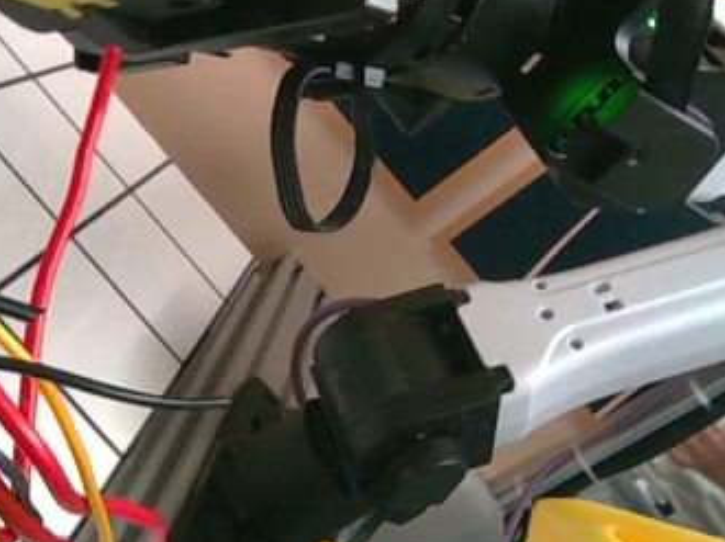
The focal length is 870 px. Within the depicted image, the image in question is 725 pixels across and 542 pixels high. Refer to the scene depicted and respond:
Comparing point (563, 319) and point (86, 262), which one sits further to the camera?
point (86, 262)

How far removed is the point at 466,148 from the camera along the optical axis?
2.318ft

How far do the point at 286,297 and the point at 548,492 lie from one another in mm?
283

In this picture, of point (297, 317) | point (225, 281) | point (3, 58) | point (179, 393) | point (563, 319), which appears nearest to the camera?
point (563, 319)

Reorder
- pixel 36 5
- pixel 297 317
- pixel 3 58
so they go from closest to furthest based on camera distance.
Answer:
pixel 36 5 < pixel 3 58 < pixel 297 317

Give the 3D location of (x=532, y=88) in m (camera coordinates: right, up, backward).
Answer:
(0.048, 0.052, -0.255)

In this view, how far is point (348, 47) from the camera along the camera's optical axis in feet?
0.66

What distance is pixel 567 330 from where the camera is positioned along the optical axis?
0.40m

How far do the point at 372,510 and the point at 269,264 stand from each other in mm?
318

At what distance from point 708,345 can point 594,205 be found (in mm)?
172

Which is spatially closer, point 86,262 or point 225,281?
point 86,262

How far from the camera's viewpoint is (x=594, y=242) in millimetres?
724

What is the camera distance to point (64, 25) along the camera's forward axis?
0.16 meters

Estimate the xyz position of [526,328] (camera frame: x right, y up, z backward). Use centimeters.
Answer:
(7.2, -2.5, -40.2)

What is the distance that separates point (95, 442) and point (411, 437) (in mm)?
144

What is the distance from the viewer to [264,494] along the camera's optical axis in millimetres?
418

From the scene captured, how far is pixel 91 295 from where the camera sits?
46.0 cm

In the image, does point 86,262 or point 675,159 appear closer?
point 675,159

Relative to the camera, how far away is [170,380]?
476mm

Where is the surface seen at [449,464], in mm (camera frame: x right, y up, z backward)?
(35, -81, -377)

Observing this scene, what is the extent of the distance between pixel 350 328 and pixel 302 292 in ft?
1.00

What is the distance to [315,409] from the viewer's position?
431 millimetres

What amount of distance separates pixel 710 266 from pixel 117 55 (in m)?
0.32
